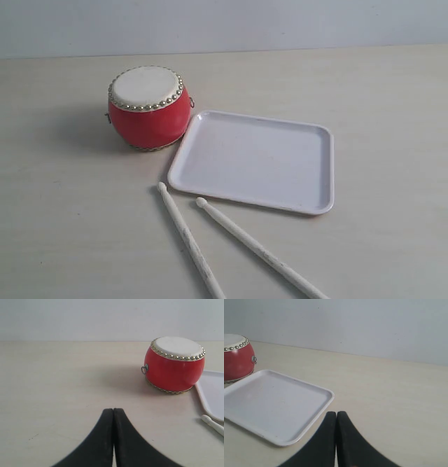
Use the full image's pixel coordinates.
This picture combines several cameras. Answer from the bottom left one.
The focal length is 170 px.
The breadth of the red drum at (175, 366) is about 5.3 inches.
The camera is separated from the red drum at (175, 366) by 14.7 inches.
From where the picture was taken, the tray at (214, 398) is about 16.1 inches away.
